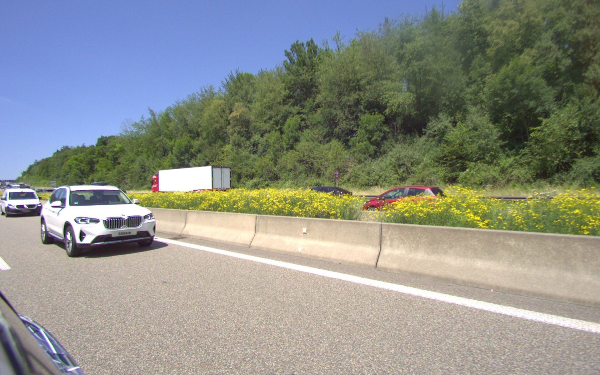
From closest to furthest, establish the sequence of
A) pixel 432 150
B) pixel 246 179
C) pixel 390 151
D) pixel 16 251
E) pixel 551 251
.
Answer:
pixel 551 251
pixel 16 251
pixel 432 150
pixel 390 151
pixel 246 179

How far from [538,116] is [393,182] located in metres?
14.0

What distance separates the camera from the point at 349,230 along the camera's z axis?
20.3 feet

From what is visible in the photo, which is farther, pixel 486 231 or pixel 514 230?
pixel 514 230

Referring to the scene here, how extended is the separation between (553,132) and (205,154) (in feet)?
187

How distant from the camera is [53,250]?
8.07 metres

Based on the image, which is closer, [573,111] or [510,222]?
[510,222]

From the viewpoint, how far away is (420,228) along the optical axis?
5.28 meters

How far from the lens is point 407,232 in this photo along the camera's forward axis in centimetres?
542

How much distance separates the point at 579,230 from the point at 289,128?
47141 mm

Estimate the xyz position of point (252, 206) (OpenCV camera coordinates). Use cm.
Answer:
(-131, 59, 948)

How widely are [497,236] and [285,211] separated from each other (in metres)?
4.48

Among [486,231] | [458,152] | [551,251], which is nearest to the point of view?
[551,251]

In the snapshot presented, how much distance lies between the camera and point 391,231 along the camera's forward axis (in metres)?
5.58

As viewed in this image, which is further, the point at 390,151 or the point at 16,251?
the point at 390,151

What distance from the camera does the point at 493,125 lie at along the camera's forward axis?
28.5 metres

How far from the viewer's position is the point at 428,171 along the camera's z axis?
107ft

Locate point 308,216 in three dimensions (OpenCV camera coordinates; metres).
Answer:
(0.32, 0.72, 7.62)

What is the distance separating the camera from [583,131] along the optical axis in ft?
81.3

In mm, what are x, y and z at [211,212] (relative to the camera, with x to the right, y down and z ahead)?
(-2548, 771, 9421)

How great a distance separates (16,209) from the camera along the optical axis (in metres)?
20.4

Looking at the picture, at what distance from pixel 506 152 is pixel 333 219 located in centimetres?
3083

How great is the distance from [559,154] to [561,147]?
3.96ft
